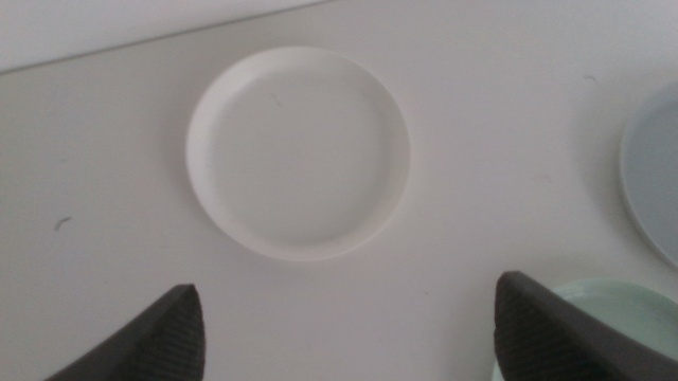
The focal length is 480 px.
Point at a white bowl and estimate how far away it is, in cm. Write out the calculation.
Position in the image: (299, 151)
Opposite edges: (194, 112), (401, 195)
Size in the image = √((401 - 194)² + (195 - 112)²) = 223 px
Real size ≈ 19.4 cm
Distance from the camera = focal length × real size / size in the image = 480 × 19.4 / 223 = 41.8 cm
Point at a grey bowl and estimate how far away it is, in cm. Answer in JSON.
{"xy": [652, 174], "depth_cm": 41.9}
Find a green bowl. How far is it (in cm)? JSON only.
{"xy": [625, 311], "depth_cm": 37.3}
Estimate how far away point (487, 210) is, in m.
0.41
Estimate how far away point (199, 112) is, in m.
0.42
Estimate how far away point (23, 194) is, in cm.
40.6
